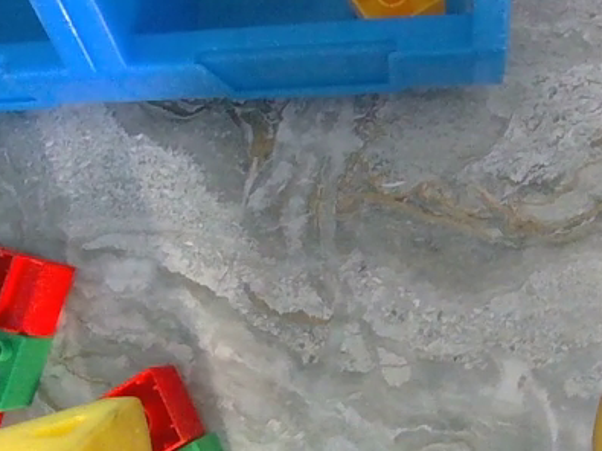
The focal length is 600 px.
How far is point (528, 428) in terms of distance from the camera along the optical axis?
0.223 meters

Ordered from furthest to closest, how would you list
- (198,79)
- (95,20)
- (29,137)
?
(29,137), (198,79), (95,20)

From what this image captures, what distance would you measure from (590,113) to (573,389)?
0.112m

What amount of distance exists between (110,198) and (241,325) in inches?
3.44

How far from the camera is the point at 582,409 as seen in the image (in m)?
0.219

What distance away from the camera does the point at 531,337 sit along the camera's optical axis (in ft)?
0.749

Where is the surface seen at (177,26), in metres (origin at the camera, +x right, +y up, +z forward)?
(-0.054, 0.088, 0.265)

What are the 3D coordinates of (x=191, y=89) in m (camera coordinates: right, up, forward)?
(-0.044, 0.055, 0.244)

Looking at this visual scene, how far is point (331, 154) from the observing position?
26.2 cm

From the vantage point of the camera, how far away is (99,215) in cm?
28.6

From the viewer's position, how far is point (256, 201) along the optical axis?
26.7 centimetres

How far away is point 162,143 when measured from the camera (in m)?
0.284

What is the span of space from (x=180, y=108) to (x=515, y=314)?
0.176 m

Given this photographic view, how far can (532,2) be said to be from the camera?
0.249m

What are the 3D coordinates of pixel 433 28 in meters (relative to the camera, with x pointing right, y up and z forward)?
(0.046, 0.069, 0.200)

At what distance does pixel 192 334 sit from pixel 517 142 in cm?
16.1

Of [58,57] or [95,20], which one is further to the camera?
[58,57]

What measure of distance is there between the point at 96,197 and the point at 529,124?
19.9 centimetres

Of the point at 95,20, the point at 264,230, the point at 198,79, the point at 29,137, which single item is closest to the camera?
the point at 95,20

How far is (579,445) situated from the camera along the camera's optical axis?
0.218 m

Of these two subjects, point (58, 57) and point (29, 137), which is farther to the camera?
point (29, 137)

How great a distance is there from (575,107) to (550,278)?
0.073m
